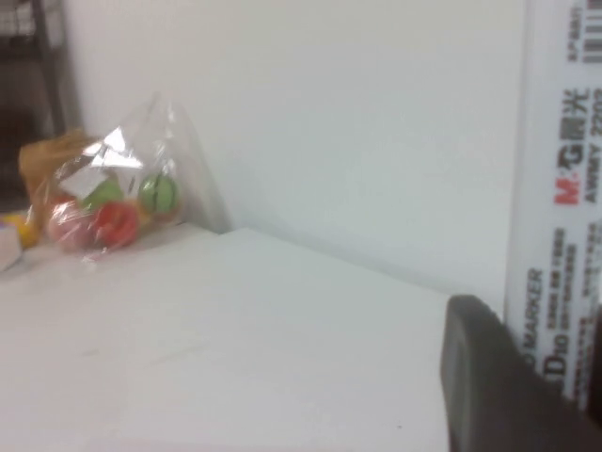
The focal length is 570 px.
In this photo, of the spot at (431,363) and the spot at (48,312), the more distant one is the spot at (48,312).
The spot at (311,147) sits 31.3 inches from the camera.
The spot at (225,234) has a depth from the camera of 39.6 inches.
